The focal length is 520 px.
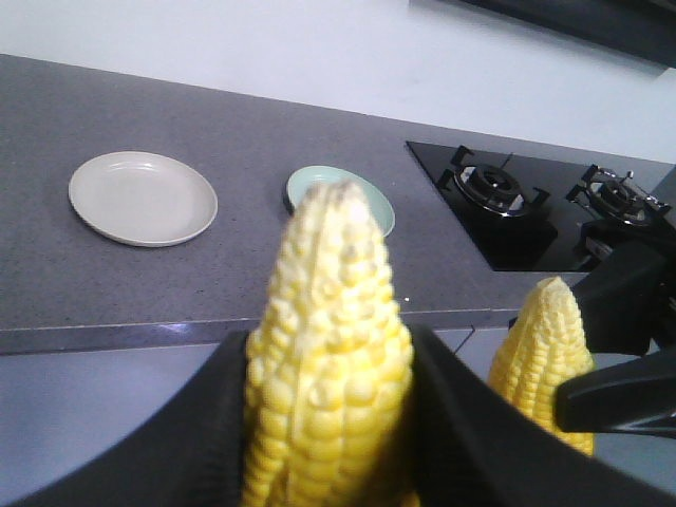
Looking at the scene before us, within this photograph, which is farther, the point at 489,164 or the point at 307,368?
the point at 489,164

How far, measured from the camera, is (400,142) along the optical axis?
1.179 m

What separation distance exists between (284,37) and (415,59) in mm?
300

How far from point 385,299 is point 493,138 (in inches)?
53.44

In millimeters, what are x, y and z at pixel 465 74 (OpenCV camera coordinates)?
(328, -366, 1216)

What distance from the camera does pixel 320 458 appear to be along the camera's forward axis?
9.3 cm

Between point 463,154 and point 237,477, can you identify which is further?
point 463,154

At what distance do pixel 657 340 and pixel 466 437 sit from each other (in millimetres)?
241

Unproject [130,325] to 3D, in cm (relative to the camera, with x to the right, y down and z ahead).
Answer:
(-22.2, 10.8, 60.1)

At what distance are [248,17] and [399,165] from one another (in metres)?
0.421

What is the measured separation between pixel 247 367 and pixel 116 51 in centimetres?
101.9

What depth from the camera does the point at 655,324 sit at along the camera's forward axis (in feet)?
0.854

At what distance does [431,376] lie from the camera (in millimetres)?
94

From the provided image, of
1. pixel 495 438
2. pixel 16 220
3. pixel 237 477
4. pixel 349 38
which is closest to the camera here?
pixel 495 438

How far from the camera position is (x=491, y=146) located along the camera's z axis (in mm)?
1316

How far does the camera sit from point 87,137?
818 mm

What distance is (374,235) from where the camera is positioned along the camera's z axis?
10.2 centimetres

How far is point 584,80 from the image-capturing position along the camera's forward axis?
1341mm

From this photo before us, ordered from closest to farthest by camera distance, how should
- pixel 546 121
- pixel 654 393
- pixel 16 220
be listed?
1. pixel 654 393
2. pixel 16 220
3. pixel 546 121

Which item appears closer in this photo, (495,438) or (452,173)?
(495,438)

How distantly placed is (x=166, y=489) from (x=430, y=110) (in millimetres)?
1280

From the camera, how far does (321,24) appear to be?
1.063 meters

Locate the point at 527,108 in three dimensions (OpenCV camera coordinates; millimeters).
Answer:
(525, -319, 1352)
